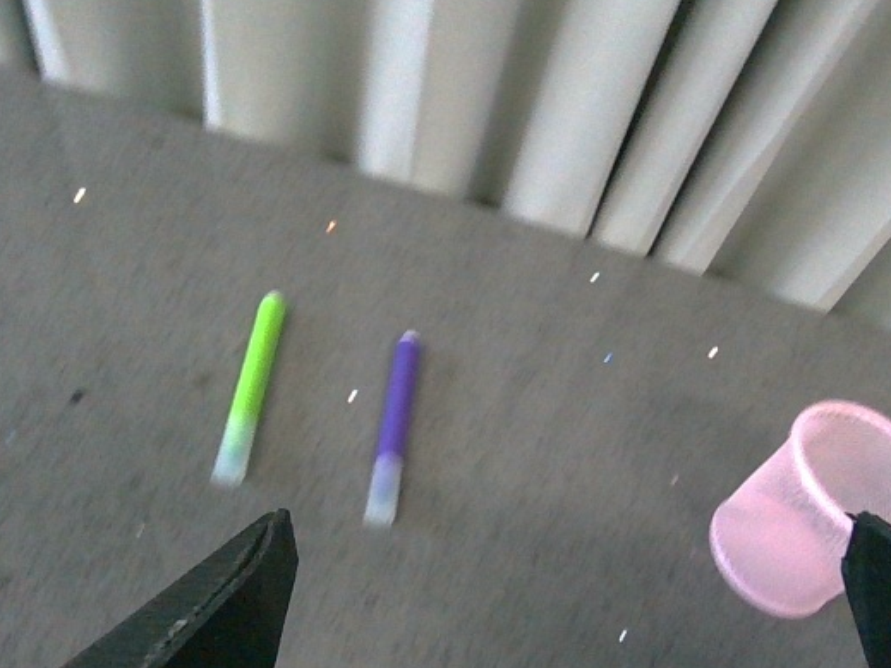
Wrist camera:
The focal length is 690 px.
**The distance from the gripper fingertips to the purple pen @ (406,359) is what? (in cm) A rough figure will do.**
~34 cm

**Sideways move to line up with the cup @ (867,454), please. (in cm) A rough figure will do.**
20 cm right

**Along the direction of approach, how far does the cup lie ahead of the tips? (in cm) A rough figure will do.**
~24 cm

